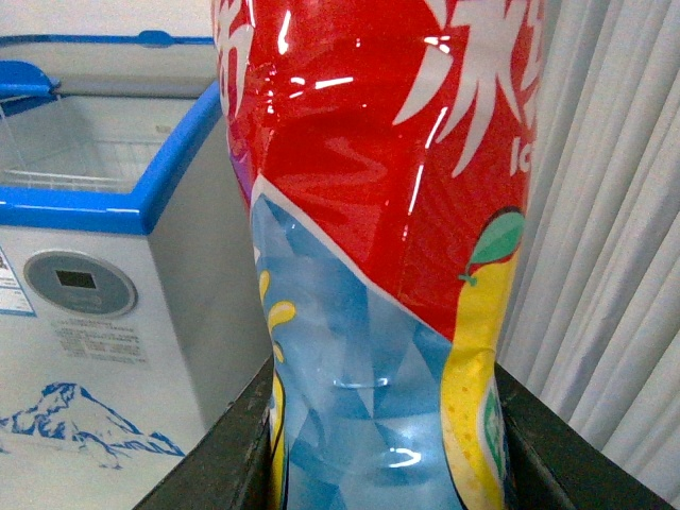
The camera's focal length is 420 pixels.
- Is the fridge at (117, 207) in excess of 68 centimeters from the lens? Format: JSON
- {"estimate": false}
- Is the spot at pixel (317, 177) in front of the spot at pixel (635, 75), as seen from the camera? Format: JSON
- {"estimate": true}
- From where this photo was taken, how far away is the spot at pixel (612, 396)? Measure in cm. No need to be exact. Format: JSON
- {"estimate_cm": 40}
